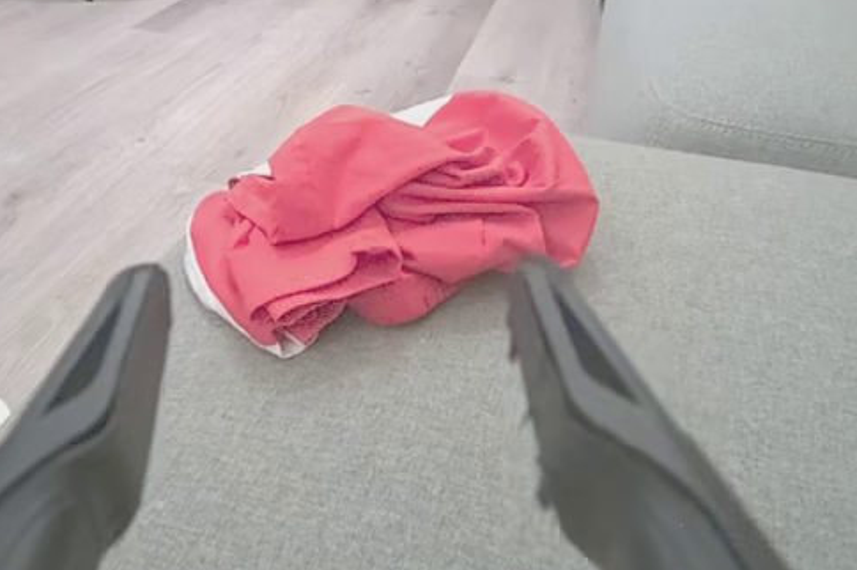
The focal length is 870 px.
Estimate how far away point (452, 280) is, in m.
0.39
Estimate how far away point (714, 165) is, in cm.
54.6
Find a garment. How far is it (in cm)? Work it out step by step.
Pixel: (399, 204)
Endpoints: (190, 278), (570, 146)
Apparent span = sqrt((570 - 190)^2 + (278 - 146)^2) = 402 px
Real span ≈ 19.1 cm
Depth = focal length * real span / apparent span = 870 * 19.1 / 402 = 41.3 cm
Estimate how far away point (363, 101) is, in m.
1.59
